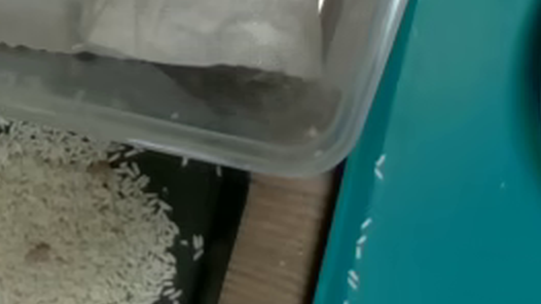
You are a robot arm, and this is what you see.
From this vantage point, how far off is pixel (476, 208) (centimetres)? roughly 30.7 centimetres
Depth-wise, which is further back, pixel (305, 11) or pixel (404, 72)? pixel (404, 72)
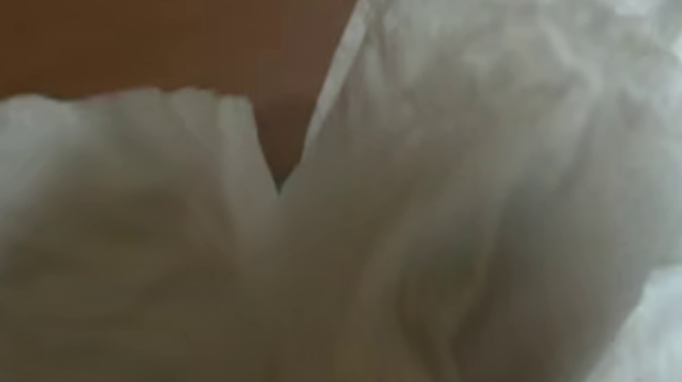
From this vantage point, how far off is pixel (197, 21) (centimetres)? roughly 25.0 centimetres
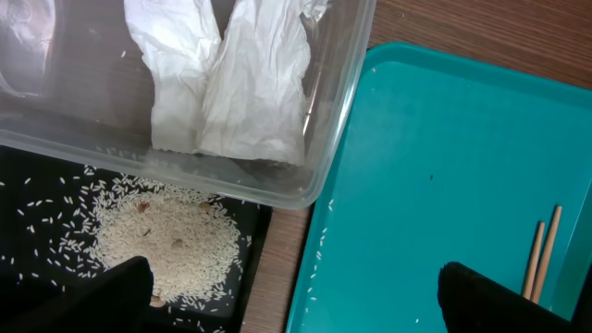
From this vantage point, how far off is pixel (536, 277) (centimetres)? roughly 32.6 centimetres
